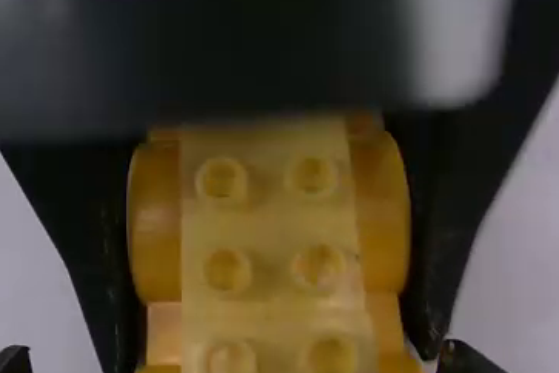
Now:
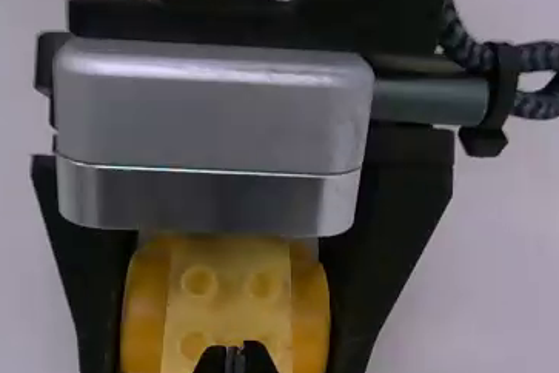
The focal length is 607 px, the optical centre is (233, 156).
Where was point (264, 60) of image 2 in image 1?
moved
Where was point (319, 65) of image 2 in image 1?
moved
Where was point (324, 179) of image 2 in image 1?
moved
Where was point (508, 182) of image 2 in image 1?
out of view
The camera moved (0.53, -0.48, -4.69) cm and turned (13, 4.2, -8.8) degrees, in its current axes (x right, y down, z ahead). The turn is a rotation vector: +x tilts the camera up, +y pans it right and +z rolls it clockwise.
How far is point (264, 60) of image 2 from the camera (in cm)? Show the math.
Same point in image 1: it moved, so can't triangulate
Depth by eye ≈ 8.0 cm
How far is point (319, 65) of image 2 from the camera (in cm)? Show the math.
Same point in image 1: it moved, so can't triangulate
Depth by eye ≈ 8.1 cm
